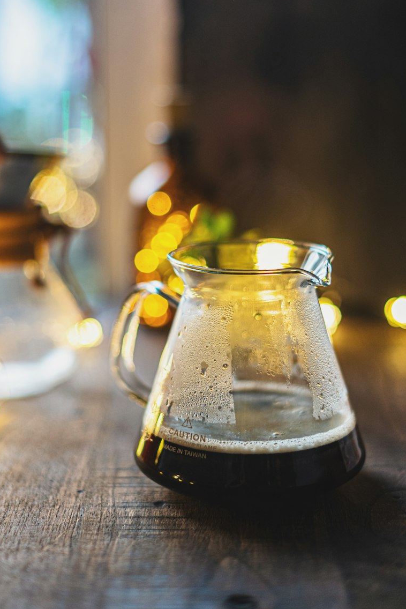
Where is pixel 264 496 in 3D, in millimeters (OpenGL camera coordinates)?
(44, -136, -496)

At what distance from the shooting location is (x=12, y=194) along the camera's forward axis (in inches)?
29.7

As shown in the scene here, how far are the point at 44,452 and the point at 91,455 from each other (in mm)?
46

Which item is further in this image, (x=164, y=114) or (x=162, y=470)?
(x=164, y=114)

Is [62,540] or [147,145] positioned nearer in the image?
[62,540]

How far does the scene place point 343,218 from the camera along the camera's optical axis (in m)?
1.20

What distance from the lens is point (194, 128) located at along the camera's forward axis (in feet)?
4.02

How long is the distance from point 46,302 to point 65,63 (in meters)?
0.79

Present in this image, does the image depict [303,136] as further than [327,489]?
Yes

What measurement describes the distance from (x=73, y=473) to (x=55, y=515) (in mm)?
77

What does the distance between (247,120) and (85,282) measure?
1.72 feet

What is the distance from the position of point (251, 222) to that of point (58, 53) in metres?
0.56

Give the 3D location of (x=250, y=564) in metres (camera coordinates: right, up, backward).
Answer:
(0.03, -0.17, -0.46)

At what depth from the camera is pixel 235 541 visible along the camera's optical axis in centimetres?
49

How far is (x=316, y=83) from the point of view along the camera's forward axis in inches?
45.9

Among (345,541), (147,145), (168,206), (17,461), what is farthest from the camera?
(147,145)

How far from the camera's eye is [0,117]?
54.7 inches

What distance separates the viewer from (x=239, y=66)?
47.1 inches

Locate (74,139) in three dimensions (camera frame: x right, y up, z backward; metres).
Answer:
(-0.27, 0.35, -1.43)

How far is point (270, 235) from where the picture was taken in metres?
1.24

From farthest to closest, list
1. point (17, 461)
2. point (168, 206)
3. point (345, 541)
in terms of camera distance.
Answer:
point (168, 206)
point (17, 461)
point (345, 541)

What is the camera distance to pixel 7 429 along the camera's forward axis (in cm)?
70

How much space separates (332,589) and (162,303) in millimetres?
663
